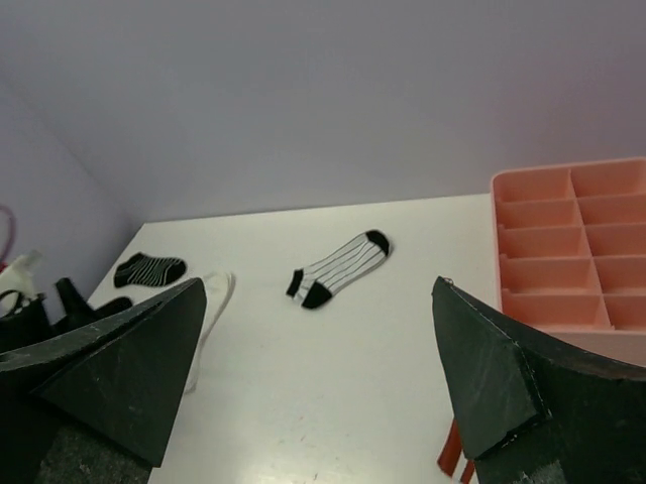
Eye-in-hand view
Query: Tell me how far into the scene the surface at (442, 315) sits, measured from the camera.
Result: The camera is 0.134 metres from the surface at (442, 315).
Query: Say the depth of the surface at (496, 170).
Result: Somewhere near 0.713 metres.
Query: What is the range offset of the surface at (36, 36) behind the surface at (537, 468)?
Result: 0.631 metres farther.
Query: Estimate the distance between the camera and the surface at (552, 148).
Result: The camera is 0.659 metres from the surface at (552, 148).
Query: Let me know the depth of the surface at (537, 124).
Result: It's about 0.635 metres away.
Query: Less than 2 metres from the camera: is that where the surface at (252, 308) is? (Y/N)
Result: Y
